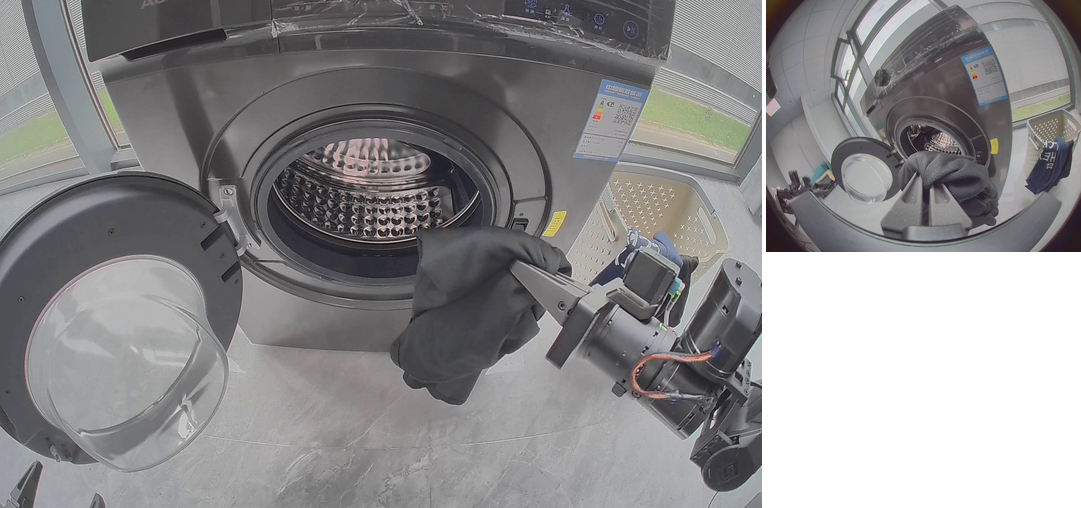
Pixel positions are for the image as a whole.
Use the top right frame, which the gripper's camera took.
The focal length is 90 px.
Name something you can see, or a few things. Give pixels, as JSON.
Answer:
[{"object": "navy printed garment", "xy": [1052, 165]}, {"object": "beige laundry basket", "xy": [1055, 126]}, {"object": "grey garment", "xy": [950, 173]}]

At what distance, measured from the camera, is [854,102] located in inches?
79.58

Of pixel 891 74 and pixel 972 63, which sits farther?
pixel 891 74

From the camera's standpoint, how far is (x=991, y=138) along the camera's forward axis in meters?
0.19

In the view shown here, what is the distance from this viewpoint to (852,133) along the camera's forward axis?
2958 millimetres

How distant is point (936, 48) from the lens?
0.14 metres

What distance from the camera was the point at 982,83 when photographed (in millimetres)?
143

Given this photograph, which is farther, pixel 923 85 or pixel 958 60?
pixel 923 85

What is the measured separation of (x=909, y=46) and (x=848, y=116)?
13.028 ft

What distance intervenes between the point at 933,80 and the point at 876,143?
38.8 centimetres

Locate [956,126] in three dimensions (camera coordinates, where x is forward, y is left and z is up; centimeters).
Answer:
(22.6, -9.1, -0.2)

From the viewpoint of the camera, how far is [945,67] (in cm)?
16.0

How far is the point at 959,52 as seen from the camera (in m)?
0.13

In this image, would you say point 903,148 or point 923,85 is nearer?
point 923,85

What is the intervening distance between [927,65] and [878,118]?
0.33m

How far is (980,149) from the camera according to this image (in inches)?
8.61

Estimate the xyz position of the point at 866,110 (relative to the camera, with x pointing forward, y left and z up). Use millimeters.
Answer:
(388, 293, 76)

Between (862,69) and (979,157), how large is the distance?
6.258ft
